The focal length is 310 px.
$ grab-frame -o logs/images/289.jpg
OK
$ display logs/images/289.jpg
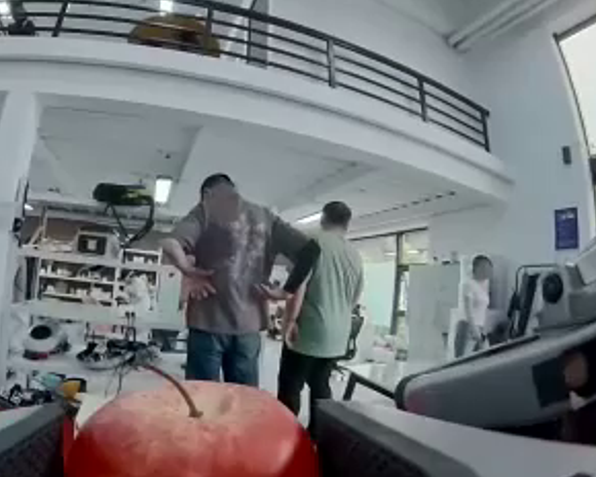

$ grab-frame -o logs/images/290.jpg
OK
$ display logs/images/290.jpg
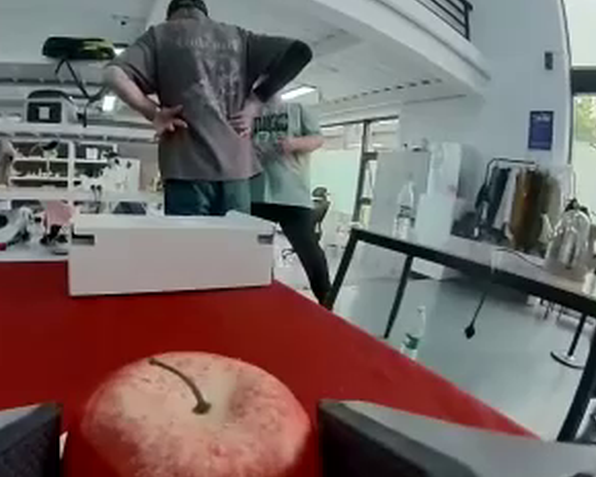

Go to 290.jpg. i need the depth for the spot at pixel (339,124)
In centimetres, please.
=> about 619 centimetres
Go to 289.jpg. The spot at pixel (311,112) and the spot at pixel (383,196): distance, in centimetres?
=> about 278 centimetres
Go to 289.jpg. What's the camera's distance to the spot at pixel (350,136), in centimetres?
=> about 286 centimetres
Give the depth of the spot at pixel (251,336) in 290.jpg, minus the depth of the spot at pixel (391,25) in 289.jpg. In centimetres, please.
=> -370 centimetres
